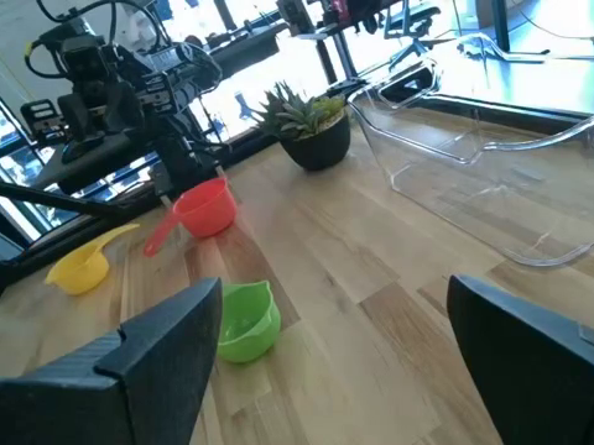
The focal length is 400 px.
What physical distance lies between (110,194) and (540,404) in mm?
784

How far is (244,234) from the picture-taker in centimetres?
50.4

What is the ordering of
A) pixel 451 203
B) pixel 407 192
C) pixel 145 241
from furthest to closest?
pixel 145 241 → pixel 407 192 → pixel 451 203

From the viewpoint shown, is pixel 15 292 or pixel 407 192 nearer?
pixel 407 192

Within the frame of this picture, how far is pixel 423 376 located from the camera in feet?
0.833

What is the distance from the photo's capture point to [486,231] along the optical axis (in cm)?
33.8

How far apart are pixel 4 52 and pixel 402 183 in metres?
2.526

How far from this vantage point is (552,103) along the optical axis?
0.439 metres

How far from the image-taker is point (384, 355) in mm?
278

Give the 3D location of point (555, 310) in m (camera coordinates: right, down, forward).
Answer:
(0.166, 0.057, 0.255)

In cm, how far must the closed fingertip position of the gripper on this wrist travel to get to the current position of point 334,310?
23.0

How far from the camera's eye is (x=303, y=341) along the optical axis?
318 millimetres

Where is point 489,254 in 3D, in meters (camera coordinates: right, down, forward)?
(0.152, 0.025, 0.316)

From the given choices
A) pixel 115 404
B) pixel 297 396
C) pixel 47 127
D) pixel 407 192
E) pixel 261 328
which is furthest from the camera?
pixel 47 127

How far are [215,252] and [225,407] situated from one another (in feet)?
0.743

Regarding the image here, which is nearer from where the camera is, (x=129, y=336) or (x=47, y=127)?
(x=129, y=336)

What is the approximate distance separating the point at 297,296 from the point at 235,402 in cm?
10.7

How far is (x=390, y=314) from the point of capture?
0.306 metres

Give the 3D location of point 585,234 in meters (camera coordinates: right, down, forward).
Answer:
(0.214, 0.009, 0.294)

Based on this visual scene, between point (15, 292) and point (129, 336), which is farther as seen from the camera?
point (15, 292)

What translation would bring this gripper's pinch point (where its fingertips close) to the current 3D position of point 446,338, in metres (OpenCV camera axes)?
(0.089, 0.059, 0.161)

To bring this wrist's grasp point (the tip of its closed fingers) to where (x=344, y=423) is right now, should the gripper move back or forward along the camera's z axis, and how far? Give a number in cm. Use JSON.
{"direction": "forward", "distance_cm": 14.0}

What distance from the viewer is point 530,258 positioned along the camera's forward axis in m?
0.296

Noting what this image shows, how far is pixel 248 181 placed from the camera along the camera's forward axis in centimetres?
64.7

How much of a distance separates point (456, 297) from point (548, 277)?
22.2cm

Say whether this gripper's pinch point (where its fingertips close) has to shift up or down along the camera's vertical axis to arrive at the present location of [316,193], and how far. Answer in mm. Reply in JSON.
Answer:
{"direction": "up", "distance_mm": 56}

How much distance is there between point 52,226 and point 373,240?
70.2 centimetres
